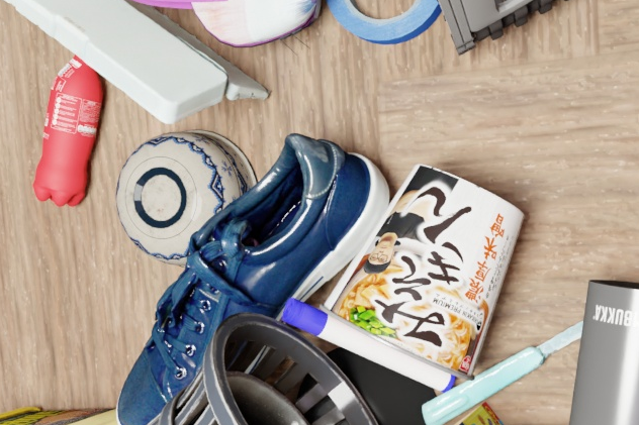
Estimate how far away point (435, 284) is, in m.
0.605
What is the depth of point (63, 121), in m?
0.760
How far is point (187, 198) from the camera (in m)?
0.718
